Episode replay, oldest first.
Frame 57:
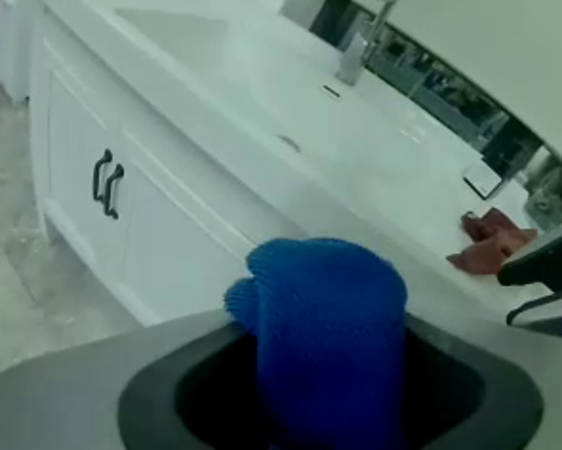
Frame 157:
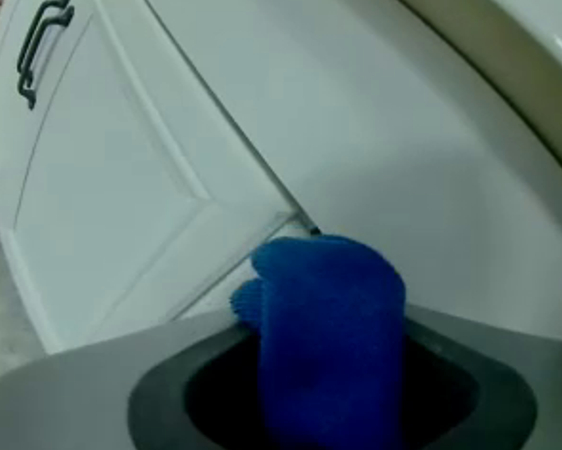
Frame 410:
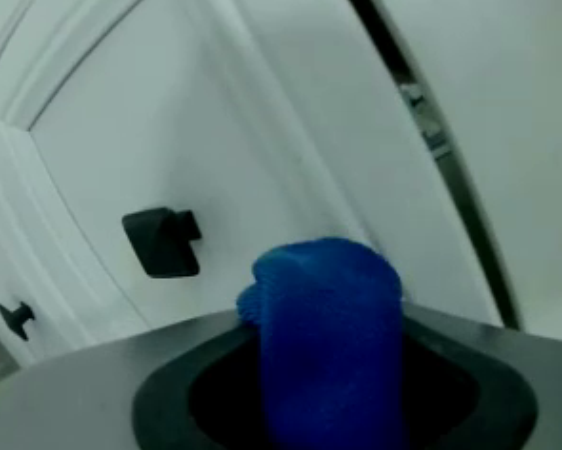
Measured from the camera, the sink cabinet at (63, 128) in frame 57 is 46.0 centimetres away.
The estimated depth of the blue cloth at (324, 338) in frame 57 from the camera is 8.2 centimetres.
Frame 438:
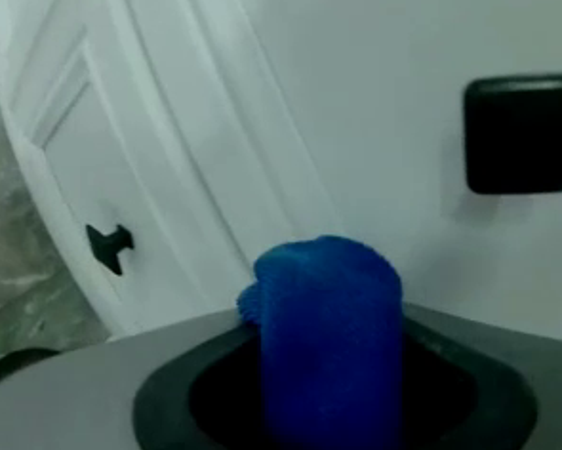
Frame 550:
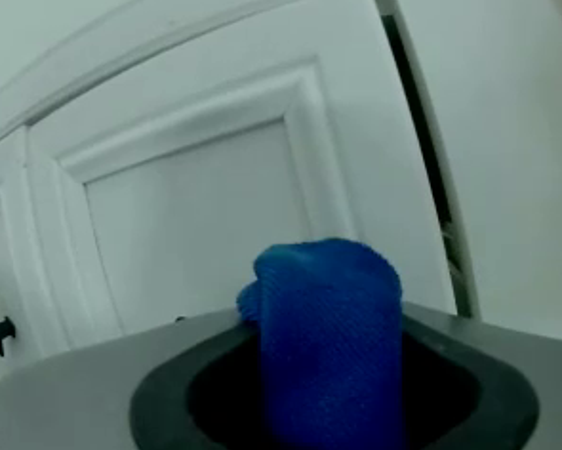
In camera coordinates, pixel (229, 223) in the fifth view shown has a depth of 13.1 centimetres.
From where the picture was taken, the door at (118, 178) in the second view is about 18.5 centimetres away.
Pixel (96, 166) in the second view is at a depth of 19.7 centimetres.
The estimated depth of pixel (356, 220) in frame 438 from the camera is 10.5 centimetres.
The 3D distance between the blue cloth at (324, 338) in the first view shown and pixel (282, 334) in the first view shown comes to 1.2 centimetres.
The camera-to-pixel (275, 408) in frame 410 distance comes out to 7.8 centimetres.
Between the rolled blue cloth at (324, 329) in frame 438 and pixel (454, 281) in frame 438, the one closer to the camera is the rolled blue cloth at (324, 329) in frame 438.
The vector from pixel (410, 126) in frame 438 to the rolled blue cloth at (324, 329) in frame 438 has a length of 6.5 centimetres.
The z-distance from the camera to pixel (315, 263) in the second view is 7.7 centimetres.
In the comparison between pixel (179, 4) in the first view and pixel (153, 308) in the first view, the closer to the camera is pixel (179, 4) in the first view.
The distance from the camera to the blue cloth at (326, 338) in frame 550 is 7.6 centimetres.
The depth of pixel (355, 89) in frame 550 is 10.0 centimetres.
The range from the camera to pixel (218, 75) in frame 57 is 57.0 centimetres.
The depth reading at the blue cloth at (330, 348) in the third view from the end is 7.5 centimetres.
